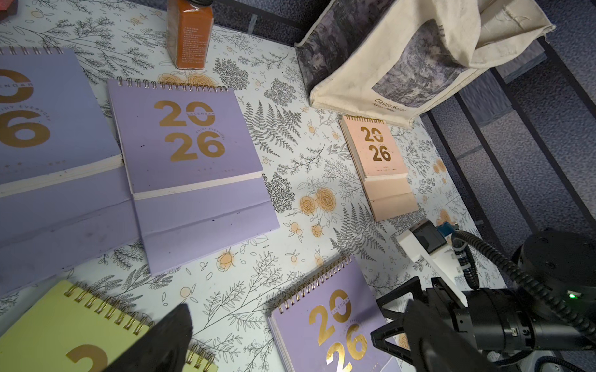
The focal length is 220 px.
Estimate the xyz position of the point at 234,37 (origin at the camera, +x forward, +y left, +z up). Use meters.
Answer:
(0.400, 0.116, 0.254)

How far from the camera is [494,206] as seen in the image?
2.044 feet

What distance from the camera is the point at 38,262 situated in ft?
0.59

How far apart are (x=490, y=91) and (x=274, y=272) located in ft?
2.39

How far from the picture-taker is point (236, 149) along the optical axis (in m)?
0.30

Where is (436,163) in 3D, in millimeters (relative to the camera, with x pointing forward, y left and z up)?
(636, -399, 61)

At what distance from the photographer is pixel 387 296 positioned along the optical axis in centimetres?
32.6

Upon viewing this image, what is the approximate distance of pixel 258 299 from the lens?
0.26 m

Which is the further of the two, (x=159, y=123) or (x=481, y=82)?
(x=481, y=82)

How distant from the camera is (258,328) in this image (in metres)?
0.25

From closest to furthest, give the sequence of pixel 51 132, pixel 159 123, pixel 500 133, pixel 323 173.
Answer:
pixel 51 132
pixel 159 123
pixel 323 173
pixel 500 133

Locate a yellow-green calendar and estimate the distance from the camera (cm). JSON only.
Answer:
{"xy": [49, 330], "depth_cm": 16.6}

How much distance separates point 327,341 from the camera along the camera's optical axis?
27.0 cm

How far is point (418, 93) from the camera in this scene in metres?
0.46

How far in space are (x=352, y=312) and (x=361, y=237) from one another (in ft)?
0.39

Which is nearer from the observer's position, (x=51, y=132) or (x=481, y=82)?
(x=51, y=132)

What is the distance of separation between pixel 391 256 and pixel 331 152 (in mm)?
211

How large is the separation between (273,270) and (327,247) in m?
0.09
